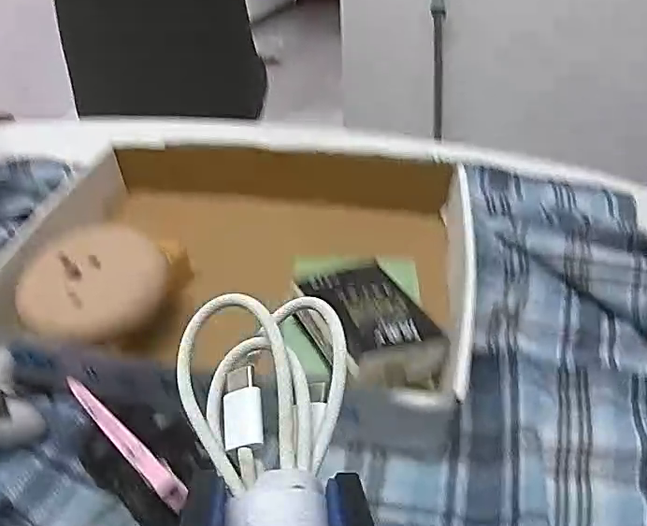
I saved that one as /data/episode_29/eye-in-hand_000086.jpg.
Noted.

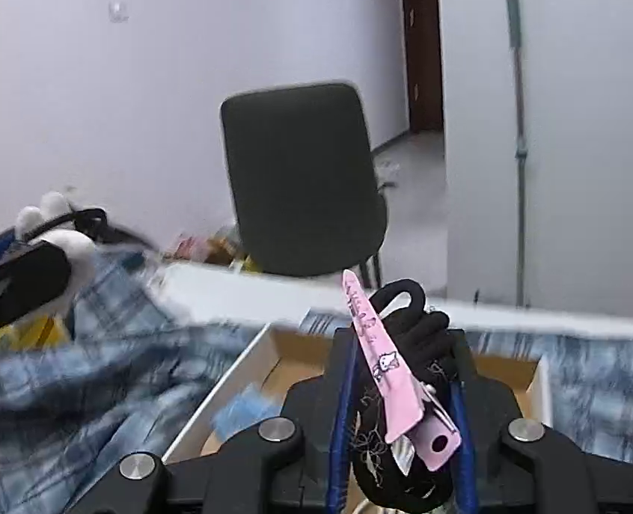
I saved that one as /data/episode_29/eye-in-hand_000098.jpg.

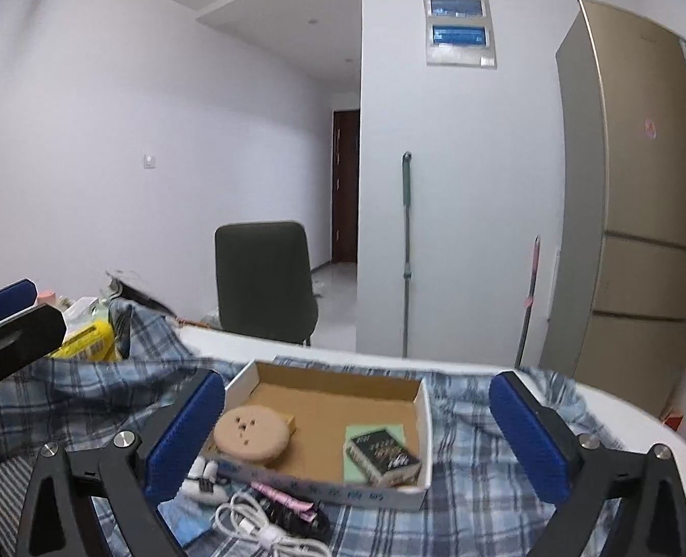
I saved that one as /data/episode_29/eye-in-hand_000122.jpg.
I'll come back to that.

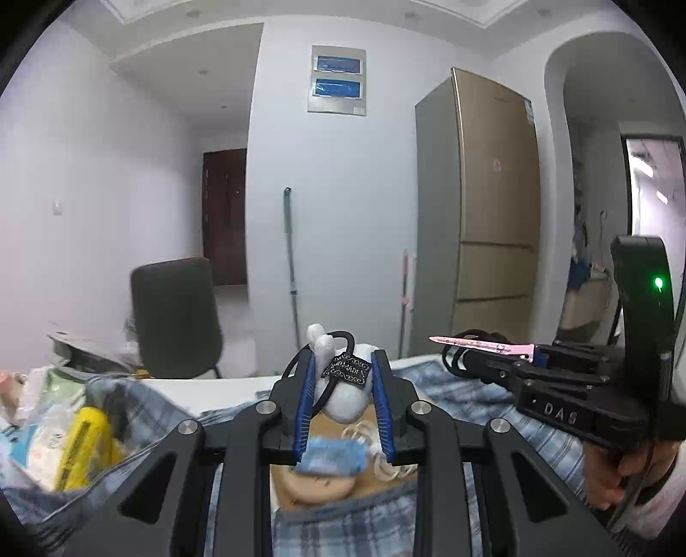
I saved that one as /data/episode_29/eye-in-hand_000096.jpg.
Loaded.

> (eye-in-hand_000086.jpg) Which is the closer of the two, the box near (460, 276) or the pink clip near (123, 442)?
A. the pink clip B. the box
A
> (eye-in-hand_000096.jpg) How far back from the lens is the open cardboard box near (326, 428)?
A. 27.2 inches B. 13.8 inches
B
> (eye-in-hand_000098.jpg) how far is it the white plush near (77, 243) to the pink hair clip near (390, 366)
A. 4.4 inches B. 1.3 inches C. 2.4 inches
A
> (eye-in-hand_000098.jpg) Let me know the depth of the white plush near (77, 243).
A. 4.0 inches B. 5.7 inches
B
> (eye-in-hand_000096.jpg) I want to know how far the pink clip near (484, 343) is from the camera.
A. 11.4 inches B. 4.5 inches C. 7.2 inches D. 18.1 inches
C
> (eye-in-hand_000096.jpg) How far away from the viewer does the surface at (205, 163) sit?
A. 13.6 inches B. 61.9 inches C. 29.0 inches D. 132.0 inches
D
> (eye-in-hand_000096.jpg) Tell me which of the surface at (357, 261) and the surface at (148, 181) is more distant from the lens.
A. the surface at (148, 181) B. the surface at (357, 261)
A
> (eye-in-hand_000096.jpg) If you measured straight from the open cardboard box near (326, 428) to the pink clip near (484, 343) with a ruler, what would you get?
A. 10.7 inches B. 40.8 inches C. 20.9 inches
A
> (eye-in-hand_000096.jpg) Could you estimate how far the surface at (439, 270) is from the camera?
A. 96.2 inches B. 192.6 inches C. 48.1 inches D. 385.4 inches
C
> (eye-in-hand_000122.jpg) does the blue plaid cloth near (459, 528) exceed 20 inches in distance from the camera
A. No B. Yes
A
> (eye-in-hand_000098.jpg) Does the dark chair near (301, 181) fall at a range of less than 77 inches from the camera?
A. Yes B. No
A
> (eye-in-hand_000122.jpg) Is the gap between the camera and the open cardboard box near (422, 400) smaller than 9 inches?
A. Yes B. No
B
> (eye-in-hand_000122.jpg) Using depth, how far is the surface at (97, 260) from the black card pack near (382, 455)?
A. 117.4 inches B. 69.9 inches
B
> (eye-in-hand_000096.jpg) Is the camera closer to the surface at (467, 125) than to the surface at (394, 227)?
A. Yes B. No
A
